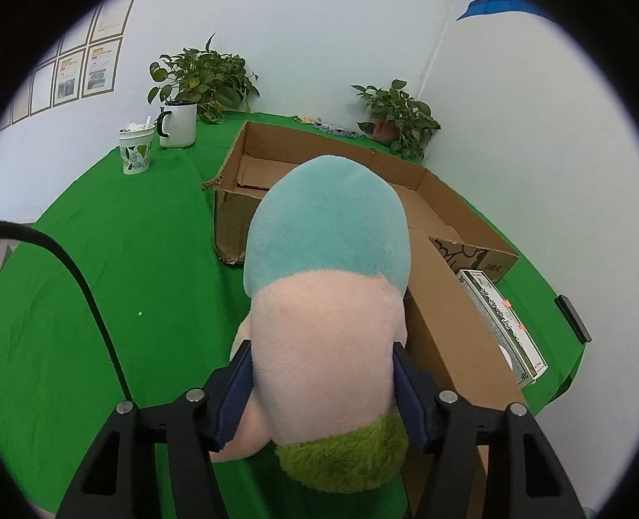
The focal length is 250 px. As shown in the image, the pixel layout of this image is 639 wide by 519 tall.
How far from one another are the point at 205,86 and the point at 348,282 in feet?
3.358

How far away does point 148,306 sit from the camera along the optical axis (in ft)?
0.574

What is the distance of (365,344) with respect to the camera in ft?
0.309

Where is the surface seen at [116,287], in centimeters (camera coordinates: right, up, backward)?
(-18.4, -2.1, -17.5)

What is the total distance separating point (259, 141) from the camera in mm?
466

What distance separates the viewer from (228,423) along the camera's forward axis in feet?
0.216

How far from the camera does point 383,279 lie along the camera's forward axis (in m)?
0.113

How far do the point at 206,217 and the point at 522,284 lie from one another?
2.076 ft

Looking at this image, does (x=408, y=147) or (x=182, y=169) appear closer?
(x=182, y=169)

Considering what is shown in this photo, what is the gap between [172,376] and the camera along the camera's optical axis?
0.140 meters

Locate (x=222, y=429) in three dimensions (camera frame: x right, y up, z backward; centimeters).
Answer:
(-3.0, -5.1, -6.1)

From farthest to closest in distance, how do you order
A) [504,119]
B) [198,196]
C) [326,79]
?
1. [326,79]
2. [504,119]
3. [198,196]

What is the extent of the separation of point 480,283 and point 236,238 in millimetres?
308

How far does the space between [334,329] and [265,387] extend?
0.038 m

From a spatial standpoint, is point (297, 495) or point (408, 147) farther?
point (408, 147)

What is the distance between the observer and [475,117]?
0.822 meters

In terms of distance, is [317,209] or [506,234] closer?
[317,209]

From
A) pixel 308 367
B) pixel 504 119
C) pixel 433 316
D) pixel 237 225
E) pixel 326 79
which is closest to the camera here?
pixel 308 367

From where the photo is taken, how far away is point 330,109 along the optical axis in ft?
3.893

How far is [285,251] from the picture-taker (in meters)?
0.114

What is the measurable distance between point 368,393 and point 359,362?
14mm

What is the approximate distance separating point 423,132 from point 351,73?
0.482 meters

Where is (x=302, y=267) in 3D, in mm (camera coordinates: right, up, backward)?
(-7, -3, -109)
